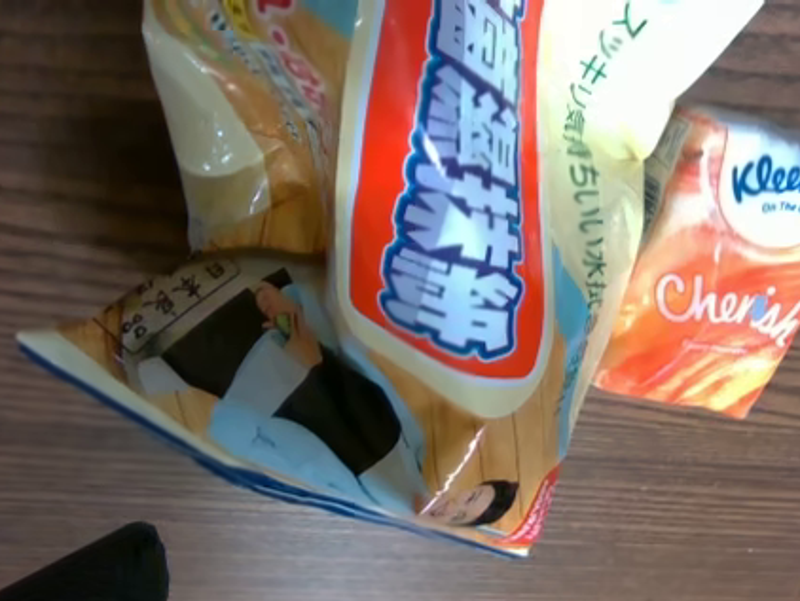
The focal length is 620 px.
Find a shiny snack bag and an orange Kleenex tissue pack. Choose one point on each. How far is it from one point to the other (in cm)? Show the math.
Shiny snack bag: at (359, 353), depth ≈ 12.4 cm
Orange Kleenex tissue pack: at (761, 192), depth ≈ 14.0 cm
Offset across the image ≈ 9.6 cm
Depth offset = 14.0 − 12.4 = 1.6 cm
Distance = √(offset across the image² + depth offset²) = √(9.6² + 1.6²) = 9.7 cm
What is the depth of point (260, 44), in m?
0.10
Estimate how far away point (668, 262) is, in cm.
14.7
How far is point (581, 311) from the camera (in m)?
0.13
